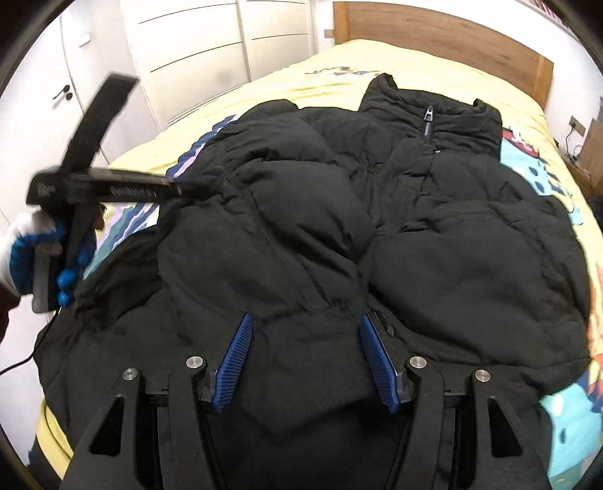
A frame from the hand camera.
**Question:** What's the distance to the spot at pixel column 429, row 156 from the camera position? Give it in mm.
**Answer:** I'd estimate 267 mm.

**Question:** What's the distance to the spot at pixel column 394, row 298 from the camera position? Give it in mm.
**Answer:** I'd estimate 121 mm.

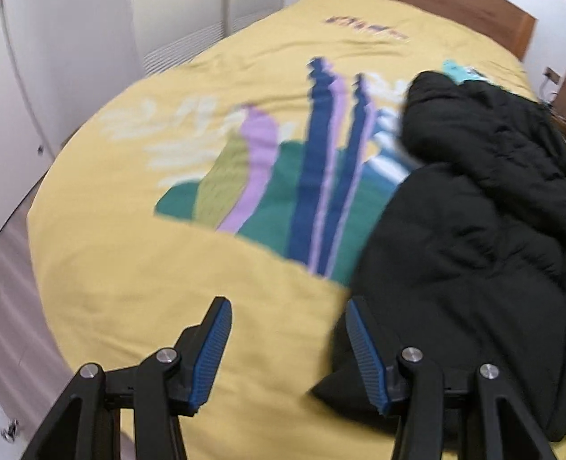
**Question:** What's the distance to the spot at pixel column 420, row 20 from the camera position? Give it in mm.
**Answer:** I'd estimate 1109 mm.

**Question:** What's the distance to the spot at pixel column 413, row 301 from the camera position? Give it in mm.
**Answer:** I'd estimate 198 mm.

